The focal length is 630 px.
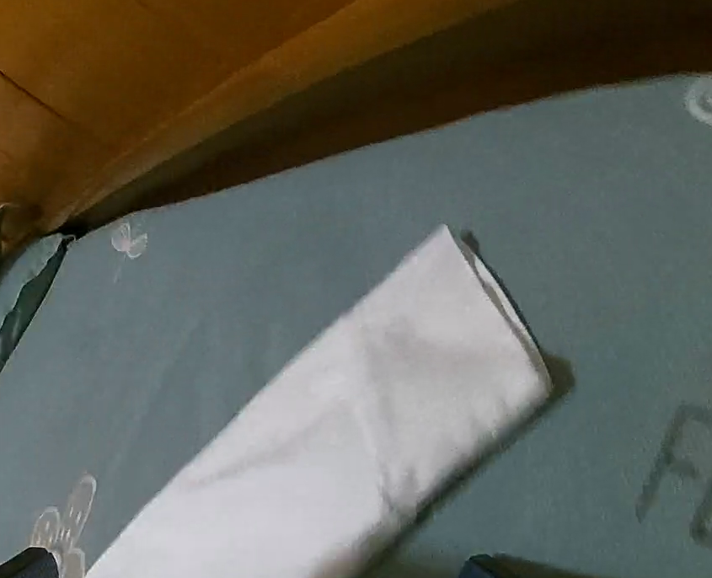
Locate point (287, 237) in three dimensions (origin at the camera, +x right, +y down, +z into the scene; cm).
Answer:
(-3.9, -3.0, 36.2)

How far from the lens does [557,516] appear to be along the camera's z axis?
0.476ft

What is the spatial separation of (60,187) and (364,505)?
72.1cm

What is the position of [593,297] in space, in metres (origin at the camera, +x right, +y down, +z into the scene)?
(0.072, 0.000, 0.181)

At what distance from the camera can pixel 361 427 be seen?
7.93 inches

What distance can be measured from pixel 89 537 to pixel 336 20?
305 millimetres

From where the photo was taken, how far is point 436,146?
296mm

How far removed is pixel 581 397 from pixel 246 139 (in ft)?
0.942

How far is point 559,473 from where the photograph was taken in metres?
0.153

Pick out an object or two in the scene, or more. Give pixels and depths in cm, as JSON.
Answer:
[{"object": "bedsheet", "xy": [704, 306], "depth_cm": 15.2}]

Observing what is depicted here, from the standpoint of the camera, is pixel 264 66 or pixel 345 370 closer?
pixel 345 370

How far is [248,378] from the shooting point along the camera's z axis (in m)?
0.295

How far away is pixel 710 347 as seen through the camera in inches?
5.69

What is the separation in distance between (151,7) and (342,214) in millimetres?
162

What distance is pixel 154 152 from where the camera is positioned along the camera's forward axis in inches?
18.58

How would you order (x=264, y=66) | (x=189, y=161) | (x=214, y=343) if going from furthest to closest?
1. (x=189, y=161)
2. (x=214, y=343)
3. (x=264, y=66)

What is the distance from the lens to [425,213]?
27.2 cm

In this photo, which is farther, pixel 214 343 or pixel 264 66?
pixel 214 343
